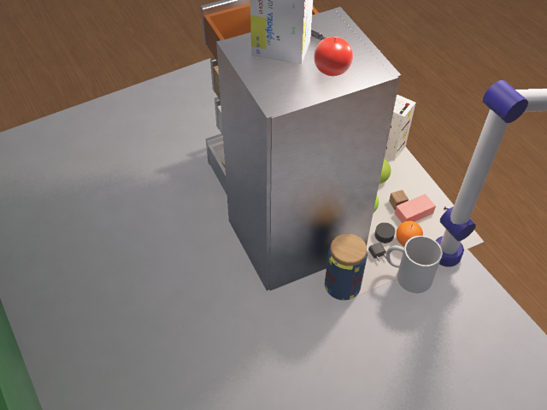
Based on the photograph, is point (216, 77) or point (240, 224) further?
point (240, 224)

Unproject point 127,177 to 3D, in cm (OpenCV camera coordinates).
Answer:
(-37.9, -7.2, 176.7)

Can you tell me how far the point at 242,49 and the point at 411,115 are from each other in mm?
650

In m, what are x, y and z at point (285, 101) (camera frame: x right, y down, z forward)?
(0.021, -0.177, 1.157)

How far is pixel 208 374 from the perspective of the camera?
142.6cm

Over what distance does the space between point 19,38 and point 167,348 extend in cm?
248.4

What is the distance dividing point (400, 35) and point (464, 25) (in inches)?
13.87

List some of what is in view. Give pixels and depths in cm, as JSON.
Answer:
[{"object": "mug", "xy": [414, 272], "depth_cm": 149.5}, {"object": "jar", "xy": [345, 266], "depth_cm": 143.5}]

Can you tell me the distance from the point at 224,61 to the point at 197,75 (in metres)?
0.792

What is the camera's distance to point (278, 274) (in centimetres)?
151.6

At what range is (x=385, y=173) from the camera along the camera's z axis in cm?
171.7

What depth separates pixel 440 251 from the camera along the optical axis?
4.902 ft

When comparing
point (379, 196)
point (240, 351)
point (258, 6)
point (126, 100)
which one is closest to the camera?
point (258, 6)

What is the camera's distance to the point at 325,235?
1481mm

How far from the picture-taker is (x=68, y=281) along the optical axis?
5.140 feet

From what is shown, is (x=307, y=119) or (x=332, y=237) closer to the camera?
(x=307, y=119)

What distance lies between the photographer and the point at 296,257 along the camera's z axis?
4.908 feet

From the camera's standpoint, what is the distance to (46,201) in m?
1.715
